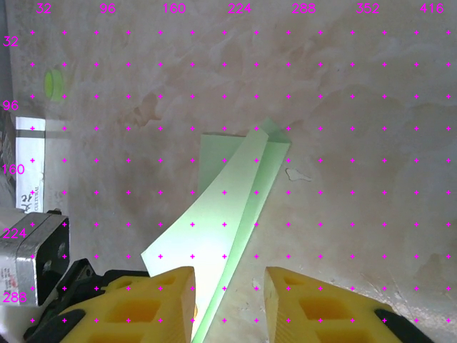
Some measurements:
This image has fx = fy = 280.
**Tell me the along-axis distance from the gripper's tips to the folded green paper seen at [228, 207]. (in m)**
~0.095 meters

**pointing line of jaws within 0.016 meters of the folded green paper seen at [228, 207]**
Nope

